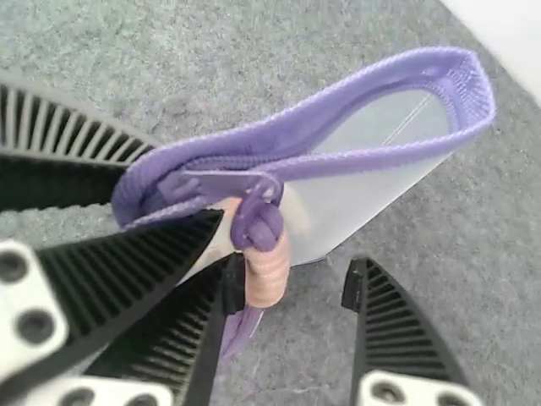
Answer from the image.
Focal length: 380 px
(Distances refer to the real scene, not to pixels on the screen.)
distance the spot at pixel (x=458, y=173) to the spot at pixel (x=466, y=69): 26.4 cm
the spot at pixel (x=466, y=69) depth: 12.2 cm
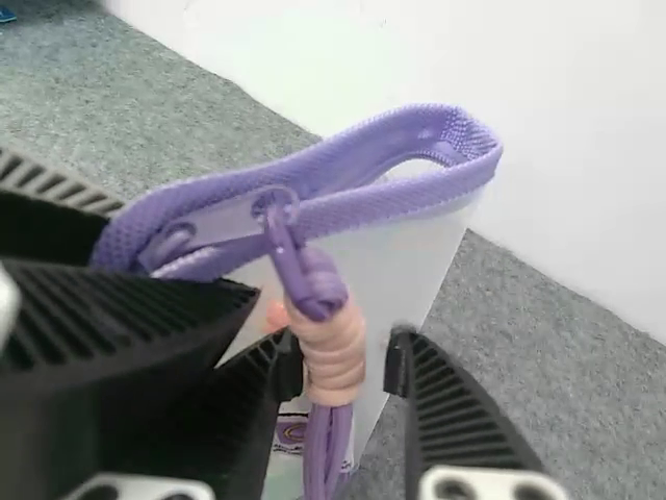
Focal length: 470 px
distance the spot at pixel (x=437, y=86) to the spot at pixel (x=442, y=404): 34.7 cm
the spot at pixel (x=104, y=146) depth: 38.1 cm
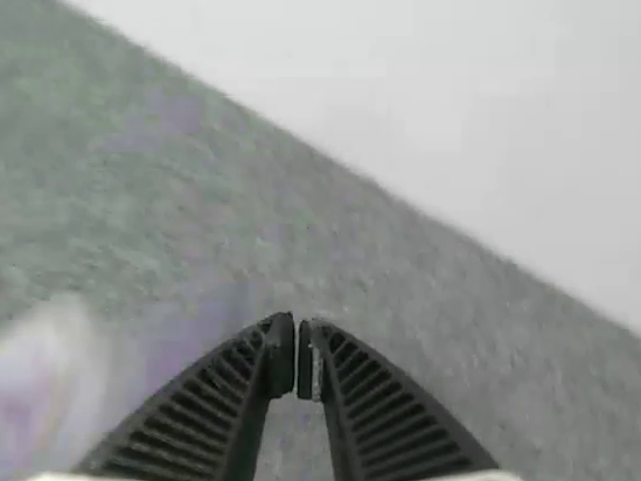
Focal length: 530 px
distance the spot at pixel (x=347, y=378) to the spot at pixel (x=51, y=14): 42.0 cm
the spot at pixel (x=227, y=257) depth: 35.9 cm
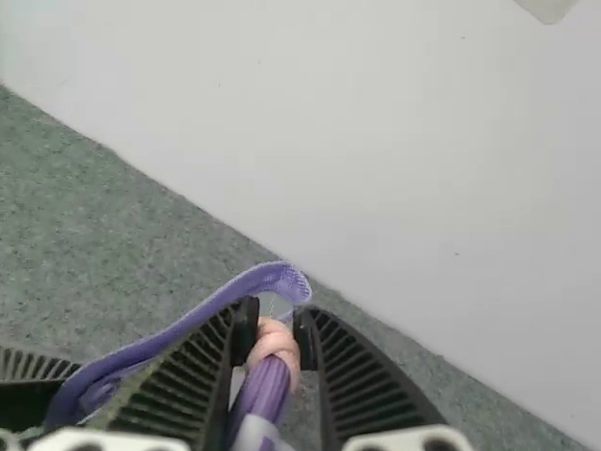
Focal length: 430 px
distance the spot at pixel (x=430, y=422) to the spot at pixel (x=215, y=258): 41.4 cm
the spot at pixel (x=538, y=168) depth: 37.5 cm
